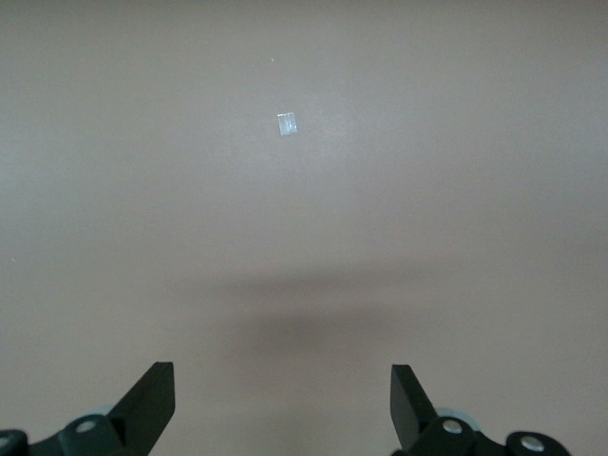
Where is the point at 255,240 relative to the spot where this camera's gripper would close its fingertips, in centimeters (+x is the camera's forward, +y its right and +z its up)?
(39.7, -6.9, 4.9)

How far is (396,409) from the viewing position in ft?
0.45

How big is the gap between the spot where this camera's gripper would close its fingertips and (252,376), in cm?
46.0

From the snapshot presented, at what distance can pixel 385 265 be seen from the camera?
562 mm

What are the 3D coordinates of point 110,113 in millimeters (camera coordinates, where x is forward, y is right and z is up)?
(544, -292, 177)

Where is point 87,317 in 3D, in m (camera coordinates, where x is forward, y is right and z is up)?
(0.580, -0.348, -0.136)

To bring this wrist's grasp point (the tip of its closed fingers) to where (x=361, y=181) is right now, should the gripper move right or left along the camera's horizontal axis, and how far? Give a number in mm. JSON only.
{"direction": "right", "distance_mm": 91}

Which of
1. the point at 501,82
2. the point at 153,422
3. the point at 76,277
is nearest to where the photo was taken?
the point at 153,422

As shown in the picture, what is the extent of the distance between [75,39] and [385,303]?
23.78 inches

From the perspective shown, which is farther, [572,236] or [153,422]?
[572,236]

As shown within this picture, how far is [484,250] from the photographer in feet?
1.83

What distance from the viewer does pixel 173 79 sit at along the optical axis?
53.6 centimetres

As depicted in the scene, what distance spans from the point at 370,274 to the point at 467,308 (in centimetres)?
16.0

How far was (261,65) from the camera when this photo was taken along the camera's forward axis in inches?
20.95

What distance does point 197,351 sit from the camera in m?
0.58

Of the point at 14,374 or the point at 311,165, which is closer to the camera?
the point at 311,165

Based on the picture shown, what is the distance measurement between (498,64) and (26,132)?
705 millimetres

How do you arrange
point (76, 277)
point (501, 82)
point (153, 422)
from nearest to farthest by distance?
1. point (153, 422)
2. point (501, 82)
3. point (76, 277)

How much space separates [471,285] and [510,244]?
0.09 meters

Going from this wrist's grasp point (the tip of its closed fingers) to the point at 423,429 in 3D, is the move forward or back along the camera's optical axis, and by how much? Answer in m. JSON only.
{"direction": "back", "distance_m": 0.053}

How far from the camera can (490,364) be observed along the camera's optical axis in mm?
577

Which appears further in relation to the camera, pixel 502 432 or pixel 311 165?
pixel 502 432

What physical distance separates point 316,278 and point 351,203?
0.13 m

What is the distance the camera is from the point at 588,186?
544 mm

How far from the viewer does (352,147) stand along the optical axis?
0.54 m

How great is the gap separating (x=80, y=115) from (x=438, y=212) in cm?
55.5

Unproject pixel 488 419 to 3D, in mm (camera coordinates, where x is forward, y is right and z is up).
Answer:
(587, 292, -301)
